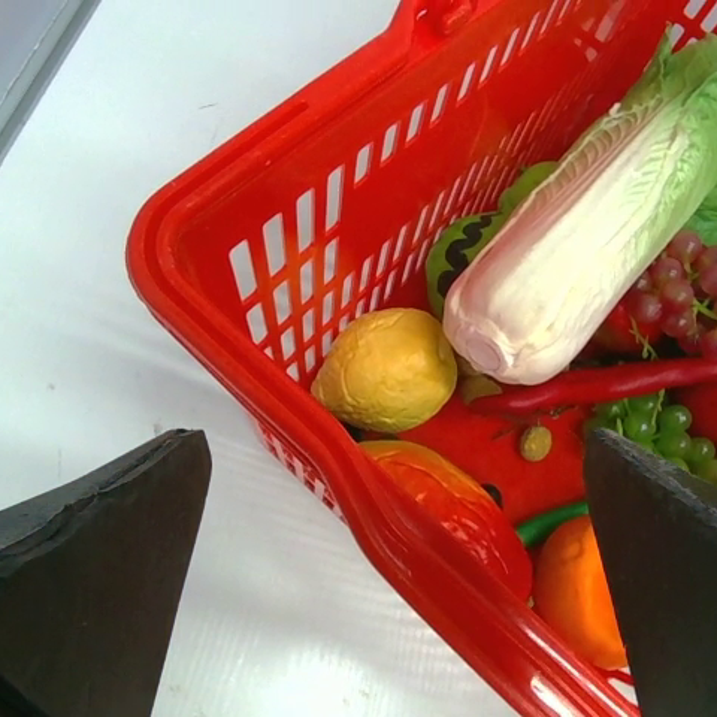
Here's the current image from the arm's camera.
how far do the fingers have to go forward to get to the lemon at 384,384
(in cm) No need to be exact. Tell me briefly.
14 cm or so.

